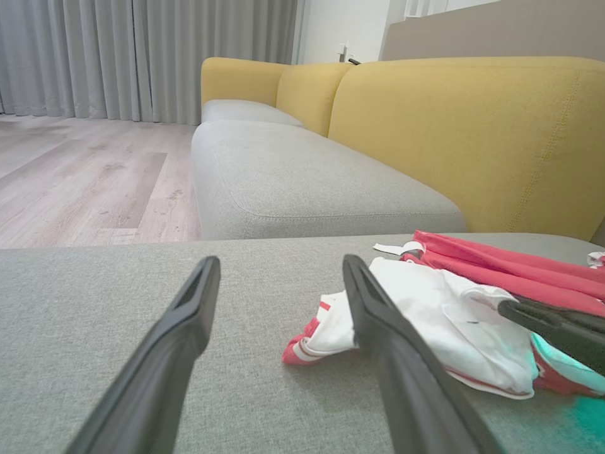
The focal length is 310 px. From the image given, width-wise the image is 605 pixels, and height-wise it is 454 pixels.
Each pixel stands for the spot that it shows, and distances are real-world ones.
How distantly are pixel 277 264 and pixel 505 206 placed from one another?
0.62m

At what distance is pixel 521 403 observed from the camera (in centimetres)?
19.9

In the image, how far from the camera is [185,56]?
3.06 metres

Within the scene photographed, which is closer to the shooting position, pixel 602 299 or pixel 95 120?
pixel 602 299

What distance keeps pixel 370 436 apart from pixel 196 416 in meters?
0.10

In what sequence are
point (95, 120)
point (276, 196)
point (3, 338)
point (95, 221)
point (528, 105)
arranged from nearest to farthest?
point (3, 338)
point (276, 196)
point (528, 105)
point (95, 221)
point (95, 120)

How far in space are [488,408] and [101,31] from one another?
3.79 m

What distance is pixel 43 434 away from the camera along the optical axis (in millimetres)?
137

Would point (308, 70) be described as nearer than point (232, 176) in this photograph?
No

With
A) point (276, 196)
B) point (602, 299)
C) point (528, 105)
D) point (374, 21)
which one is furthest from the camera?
point (374, 21)

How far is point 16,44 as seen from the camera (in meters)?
2.57

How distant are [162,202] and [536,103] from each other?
130.7cm

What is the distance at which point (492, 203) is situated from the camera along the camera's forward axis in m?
0.73

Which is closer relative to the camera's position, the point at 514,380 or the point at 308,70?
the point at 514,380

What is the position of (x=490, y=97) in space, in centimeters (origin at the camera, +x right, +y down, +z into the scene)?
(43.5, -30.0, 74.6)

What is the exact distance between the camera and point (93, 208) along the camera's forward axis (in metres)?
1.20

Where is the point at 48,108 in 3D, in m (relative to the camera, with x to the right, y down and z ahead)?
(-2.504, -1.176, 2.838)

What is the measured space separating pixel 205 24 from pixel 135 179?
2.26m

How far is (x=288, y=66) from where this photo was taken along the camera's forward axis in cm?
255.9

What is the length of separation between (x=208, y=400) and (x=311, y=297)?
4.94 inches

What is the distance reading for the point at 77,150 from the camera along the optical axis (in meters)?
1.91

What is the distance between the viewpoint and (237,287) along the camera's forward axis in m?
0.27

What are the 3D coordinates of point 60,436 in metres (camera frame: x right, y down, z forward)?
(-0.123, 0.106, 0.138)
